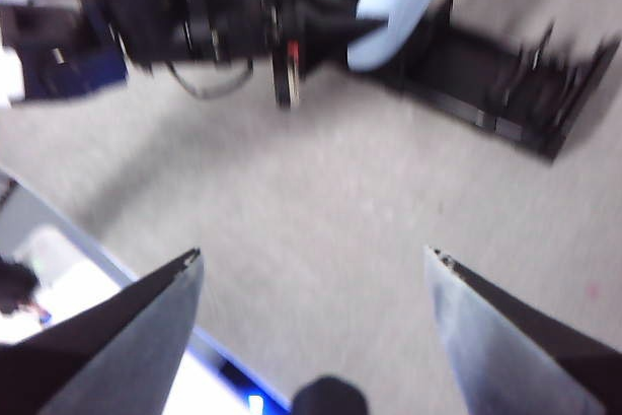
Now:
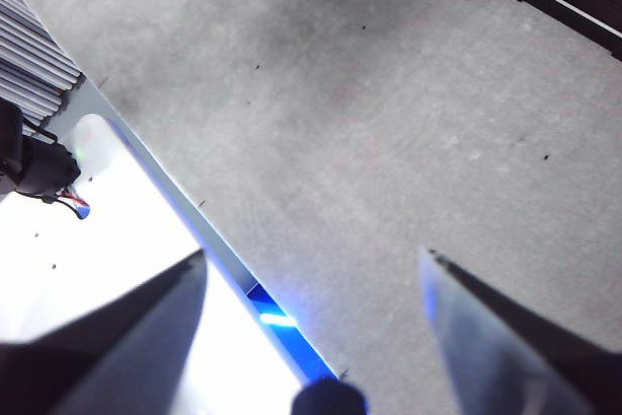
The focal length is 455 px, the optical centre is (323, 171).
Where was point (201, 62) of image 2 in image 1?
[150, 170]
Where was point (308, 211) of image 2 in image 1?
[262, 283]
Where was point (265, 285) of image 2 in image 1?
[232, 352]
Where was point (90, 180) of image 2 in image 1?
[50, 286]
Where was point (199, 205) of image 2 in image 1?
hidden
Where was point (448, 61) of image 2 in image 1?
[357, 146]
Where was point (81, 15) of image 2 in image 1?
[30, 142]
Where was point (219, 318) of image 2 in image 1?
[191, 396]
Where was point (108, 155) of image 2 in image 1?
[67, 263]
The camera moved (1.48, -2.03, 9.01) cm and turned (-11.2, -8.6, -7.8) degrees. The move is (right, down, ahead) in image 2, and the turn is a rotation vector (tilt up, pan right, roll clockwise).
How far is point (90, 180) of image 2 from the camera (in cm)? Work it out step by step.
In image 1: (50, 286)
Lens distortion: small
Without the rotation = (50, 286) rotated by (11.2, 8.6, 7.8) degrees = (134, 160)
Parallax in x = 134 - 90 = 44 px
Pixels from centre = 134 - 323 = -189 px
Depth = (focal length * move right - pixels from centre * move ahead) / parallax = (455 * 1.48 - (-189) * 9.01) / 44 = (673.4 - (-1702.89)) / 44 = 2376.29 / 44 = 54.0 cm
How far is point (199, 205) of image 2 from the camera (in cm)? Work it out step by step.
In image 1: hidden, so can't triangulate
Estimated depth ≈ 47.5 cm
